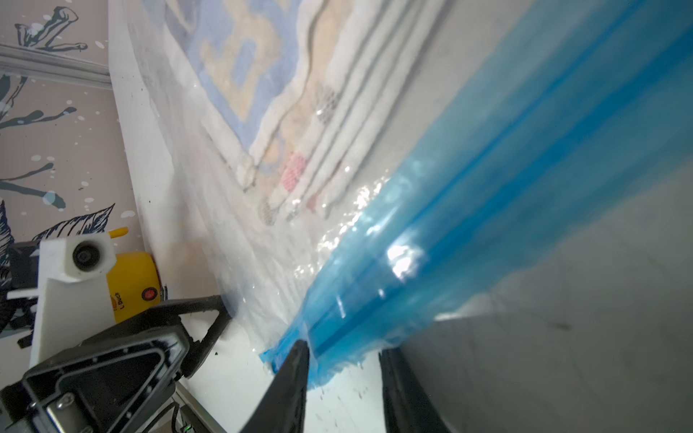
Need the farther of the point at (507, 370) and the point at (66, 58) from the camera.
the point at (66, 58)
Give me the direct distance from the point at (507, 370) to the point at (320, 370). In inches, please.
approx. 3.3 inches
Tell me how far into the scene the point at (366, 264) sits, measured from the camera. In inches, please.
approx. 3.7 inches
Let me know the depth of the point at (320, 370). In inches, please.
approx. 4.7 inches
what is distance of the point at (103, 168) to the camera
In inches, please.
approx. 24.1 inches
